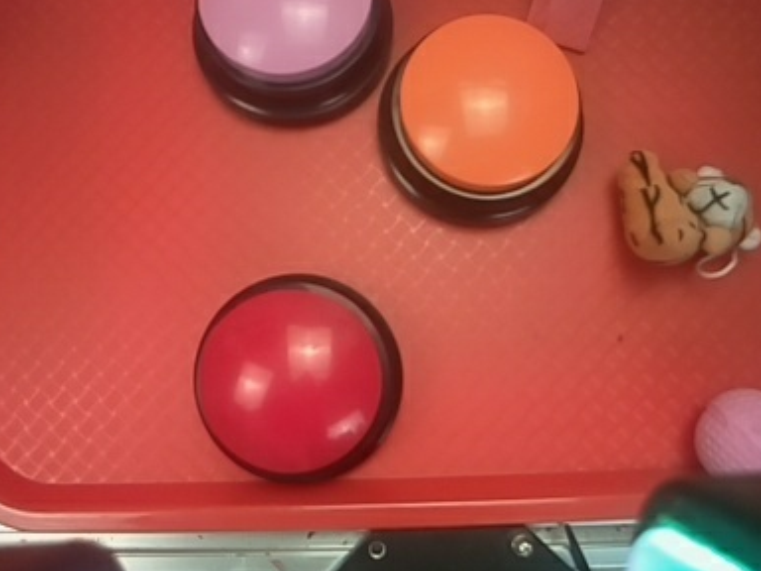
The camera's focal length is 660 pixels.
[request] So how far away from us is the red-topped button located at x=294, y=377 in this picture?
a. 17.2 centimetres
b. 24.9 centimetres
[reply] b. 24.9 centimetres
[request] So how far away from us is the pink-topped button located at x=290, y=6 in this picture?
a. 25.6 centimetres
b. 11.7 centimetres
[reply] a. 25.6 centimetres
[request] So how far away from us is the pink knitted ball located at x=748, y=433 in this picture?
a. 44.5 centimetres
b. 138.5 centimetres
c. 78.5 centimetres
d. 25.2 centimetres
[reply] d. 25.2 centimetres
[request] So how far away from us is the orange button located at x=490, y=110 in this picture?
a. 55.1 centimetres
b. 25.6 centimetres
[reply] b. 25.6 centimetres
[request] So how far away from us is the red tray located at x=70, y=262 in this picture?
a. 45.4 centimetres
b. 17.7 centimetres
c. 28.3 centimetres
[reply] c. 28.3 centimetres
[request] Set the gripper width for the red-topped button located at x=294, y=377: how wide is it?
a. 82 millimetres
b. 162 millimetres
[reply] a. 82 millimetres
